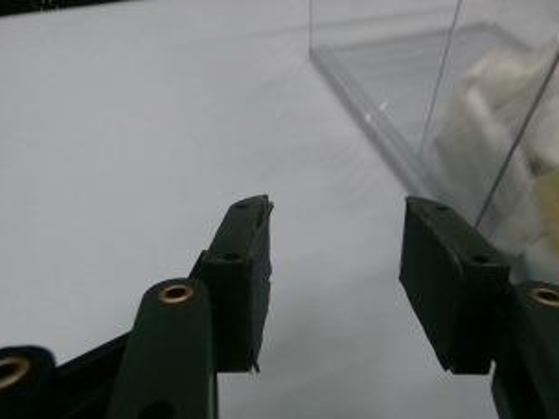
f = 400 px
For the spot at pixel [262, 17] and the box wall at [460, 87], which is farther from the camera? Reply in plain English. The spot at pixel [262, 17], it's more distant.
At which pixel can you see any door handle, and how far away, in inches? No door handle in view, so I can't say.
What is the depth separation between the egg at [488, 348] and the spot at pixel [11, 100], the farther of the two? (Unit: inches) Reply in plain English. I don't see the egg anywhere in the frame.
